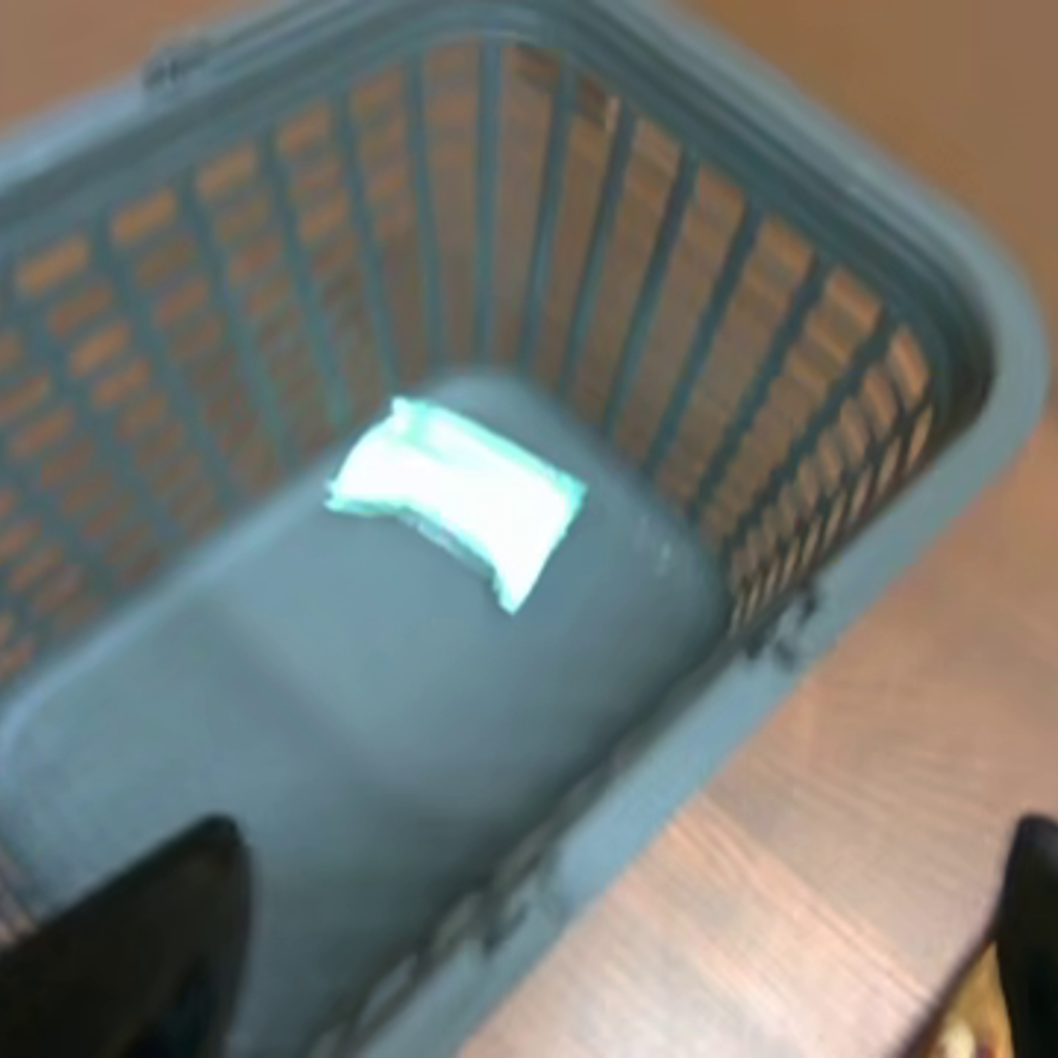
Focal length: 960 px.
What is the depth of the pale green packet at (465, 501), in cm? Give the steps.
Real size ≈ 12.6 cm
Endpoints: (358, 439), (552, 551)
Apparent size = √((552 - 358)² + (551 - 439)²) = 224 px
Distance from the camera = focal length · real size / apparent size = 960 · 12.6 / 224 = 54.0 cm
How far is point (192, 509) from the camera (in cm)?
47.3
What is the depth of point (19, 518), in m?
0.388
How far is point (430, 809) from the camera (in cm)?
46.7
